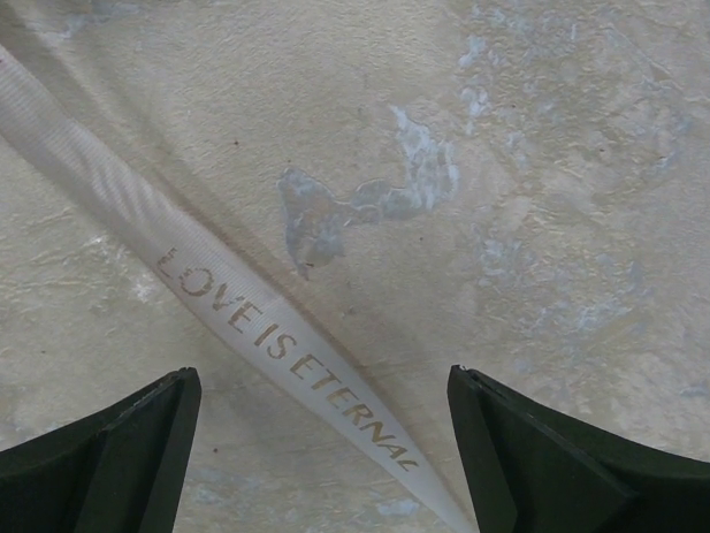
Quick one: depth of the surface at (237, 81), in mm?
approx. 140 millimetres
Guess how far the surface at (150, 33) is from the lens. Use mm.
approx. 134 millimetres
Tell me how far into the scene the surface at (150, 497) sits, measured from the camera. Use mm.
approx. 102 millimetres
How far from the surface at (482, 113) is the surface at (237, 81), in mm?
approx. 72 millimetres
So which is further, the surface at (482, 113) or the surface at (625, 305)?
the surface at (625, 305)
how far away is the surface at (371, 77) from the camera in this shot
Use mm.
approx. 145 millimetres
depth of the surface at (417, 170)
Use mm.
approx. 154 millimetres
